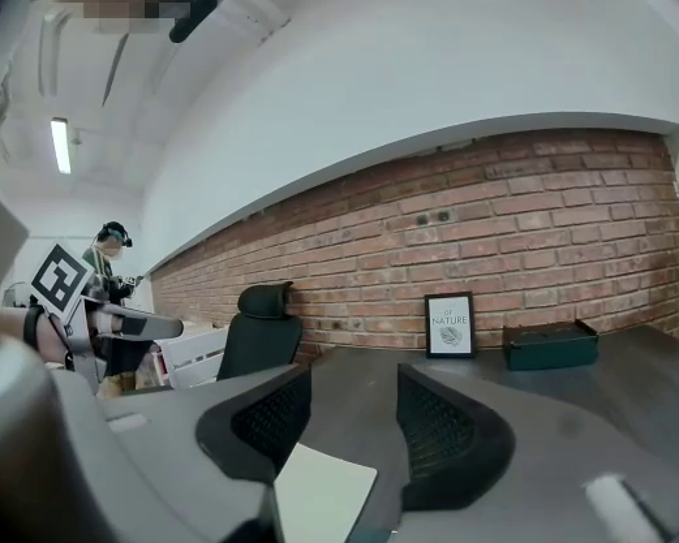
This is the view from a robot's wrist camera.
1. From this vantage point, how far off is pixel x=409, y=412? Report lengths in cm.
7.8cm.
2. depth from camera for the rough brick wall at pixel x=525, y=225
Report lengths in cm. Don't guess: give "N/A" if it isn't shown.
44.0cm.
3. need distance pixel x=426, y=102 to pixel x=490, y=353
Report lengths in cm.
78.3cm.
